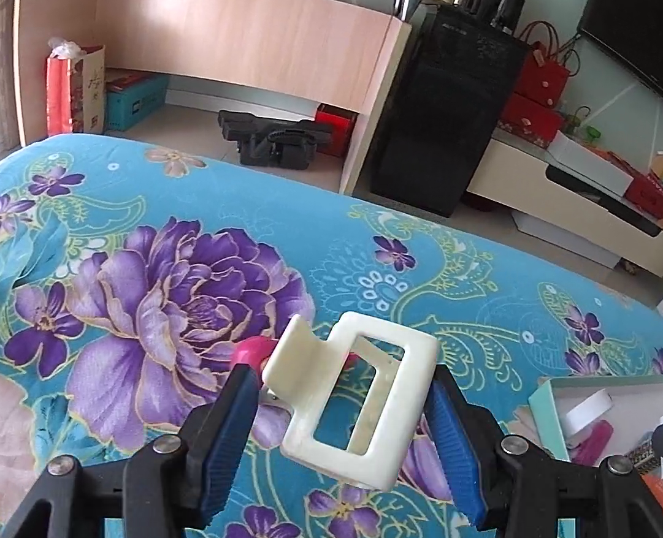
Question: Depth to the spot at <233, 136>, please.
[1] 68.8 centimeters
[2] 116.6 centimeters
[3] 334.7 centimeters
[4] 197.5 centimeters
Answer: [2] 116.6 centimeters

Question: What's the z-distance of the spot at <46, 433> from the camera?
[1] 16.1 centimeters
[2] 10.9 centimeters
Answer: [1] 16.1 centimeters

Question: I want to know how far the spot at <276, 29> is from the camera.
[1] 189.7 centimeters
[2] 114.1 centimeters
[3] 315.4 centimeters
Answer: [2] 114.1 centimeters

